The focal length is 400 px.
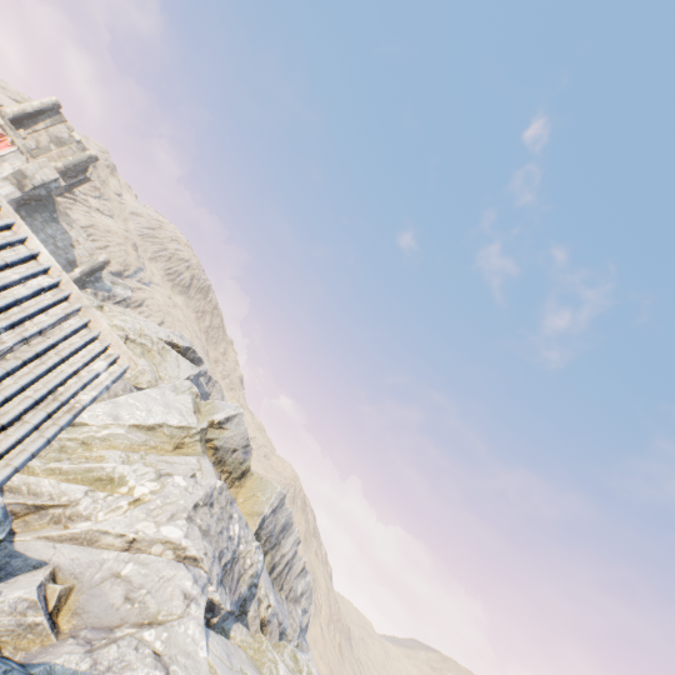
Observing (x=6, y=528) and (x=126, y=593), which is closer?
(x=126, y=593)

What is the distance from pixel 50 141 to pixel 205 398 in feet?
87.1

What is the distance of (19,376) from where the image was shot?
3.97m

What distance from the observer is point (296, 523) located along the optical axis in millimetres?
71372

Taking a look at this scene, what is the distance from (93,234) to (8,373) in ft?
248

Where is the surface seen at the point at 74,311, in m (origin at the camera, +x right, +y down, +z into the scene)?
(-3.20, -0.30, 4.79)

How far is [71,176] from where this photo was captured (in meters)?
38.3

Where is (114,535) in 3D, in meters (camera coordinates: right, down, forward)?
(-7.47, 6.62, 13.08)

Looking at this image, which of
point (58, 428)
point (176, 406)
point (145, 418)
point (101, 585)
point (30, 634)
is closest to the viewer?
point (58, 428)

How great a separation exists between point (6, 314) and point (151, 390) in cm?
2393

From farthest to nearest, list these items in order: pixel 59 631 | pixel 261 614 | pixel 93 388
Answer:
pixel 261 614 > pixel 59 631 > pixel 93 388

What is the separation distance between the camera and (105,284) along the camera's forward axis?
36.3 metres

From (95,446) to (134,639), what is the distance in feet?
47.8

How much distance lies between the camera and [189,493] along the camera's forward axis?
16585 mm

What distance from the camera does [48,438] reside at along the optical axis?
392 centimetres

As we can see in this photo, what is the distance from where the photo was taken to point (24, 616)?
9173 millimetres

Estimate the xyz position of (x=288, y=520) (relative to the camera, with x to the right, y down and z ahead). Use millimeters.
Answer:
(-3616, 13078, 28173)

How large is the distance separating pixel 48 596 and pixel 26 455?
9.79 metres

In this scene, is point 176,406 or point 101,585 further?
point 176,406

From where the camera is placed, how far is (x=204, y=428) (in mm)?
25514

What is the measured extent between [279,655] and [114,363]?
65.6 ft

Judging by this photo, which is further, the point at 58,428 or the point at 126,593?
the point at 126,593

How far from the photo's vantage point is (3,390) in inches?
148
